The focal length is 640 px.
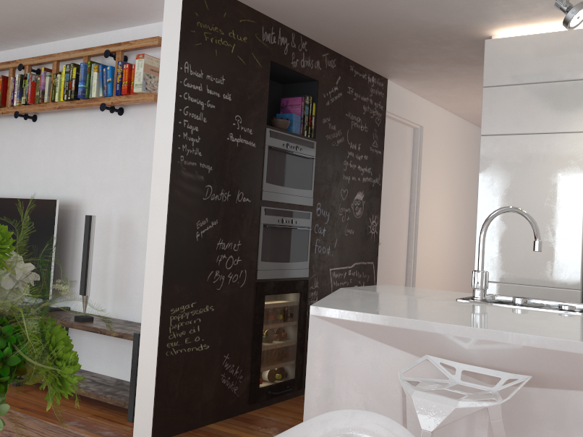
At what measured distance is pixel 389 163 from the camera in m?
5.77

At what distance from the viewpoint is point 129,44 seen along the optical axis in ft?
14.0

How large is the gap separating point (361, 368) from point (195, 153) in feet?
5.71

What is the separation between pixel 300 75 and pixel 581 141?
1.89 metres

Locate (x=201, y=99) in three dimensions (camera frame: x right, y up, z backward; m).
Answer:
(-0.50, 0.67, -3.60)

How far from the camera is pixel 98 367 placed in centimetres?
450

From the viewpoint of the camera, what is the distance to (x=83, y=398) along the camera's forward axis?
419 cm

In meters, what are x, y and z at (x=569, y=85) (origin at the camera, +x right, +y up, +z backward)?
(1.64, 0.79, -3.72)

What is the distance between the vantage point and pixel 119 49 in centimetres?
433

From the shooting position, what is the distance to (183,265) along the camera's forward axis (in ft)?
11.6

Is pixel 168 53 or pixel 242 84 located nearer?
pixel 168 53

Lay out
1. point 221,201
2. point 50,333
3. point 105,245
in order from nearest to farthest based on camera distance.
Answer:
1. point 50,333
2. point 221,201
3. point 105,245

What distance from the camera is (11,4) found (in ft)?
13.8

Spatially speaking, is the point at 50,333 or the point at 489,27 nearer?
the point at 50,333

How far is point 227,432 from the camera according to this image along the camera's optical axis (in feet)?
12.0

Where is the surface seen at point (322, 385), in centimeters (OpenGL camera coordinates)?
(11, -61, -237)

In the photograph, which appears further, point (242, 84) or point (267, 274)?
point (267, 274)

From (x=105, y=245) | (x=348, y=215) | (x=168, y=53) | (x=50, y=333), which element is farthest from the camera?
(x=348, y=215)

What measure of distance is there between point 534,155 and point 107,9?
284 centimetres

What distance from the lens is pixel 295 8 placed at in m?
3.89

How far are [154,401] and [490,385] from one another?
1.93 meters

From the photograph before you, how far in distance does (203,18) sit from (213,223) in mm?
1162

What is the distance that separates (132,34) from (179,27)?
118 cm
